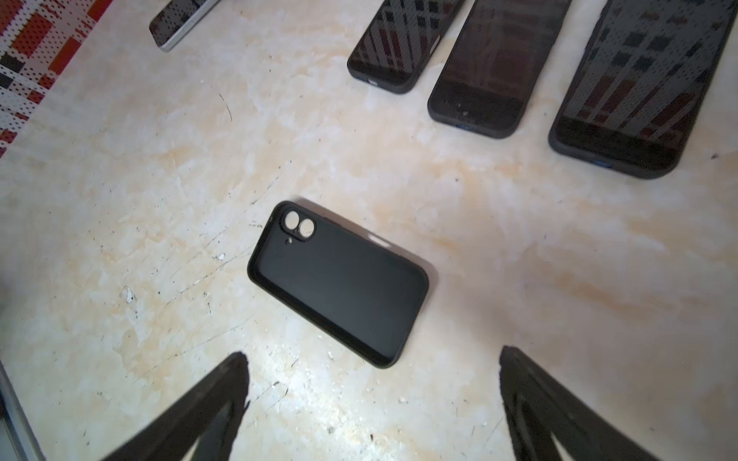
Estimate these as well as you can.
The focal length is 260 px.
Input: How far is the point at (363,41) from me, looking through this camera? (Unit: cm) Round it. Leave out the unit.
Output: 26
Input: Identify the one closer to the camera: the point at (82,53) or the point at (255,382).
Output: point at (255,382)
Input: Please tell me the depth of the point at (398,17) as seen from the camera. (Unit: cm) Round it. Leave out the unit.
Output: 25
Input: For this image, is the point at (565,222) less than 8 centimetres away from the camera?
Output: No.
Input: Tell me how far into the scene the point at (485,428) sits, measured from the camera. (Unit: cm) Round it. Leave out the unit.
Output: 16
